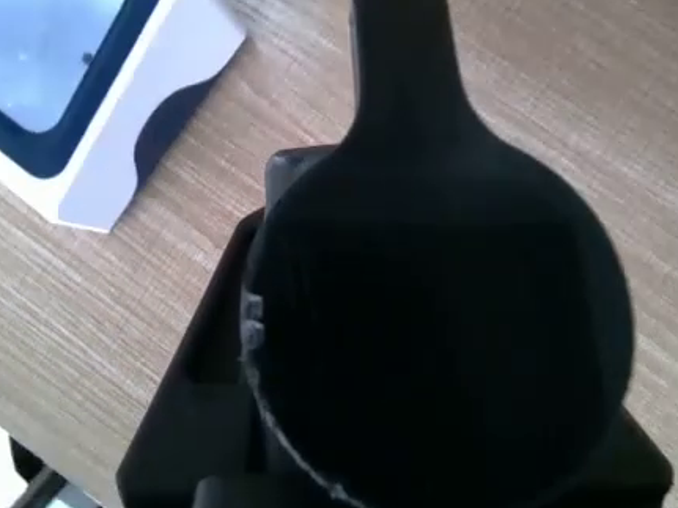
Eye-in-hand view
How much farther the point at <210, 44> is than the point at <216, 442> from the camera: 119mm.
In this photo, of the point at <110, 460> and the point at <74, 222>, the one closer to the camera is the point at <74, 222>.
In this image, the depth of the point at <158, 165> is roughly 226mm.
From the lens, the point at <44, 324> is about 232mm away.
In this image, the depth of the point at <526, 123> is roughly 221mm.
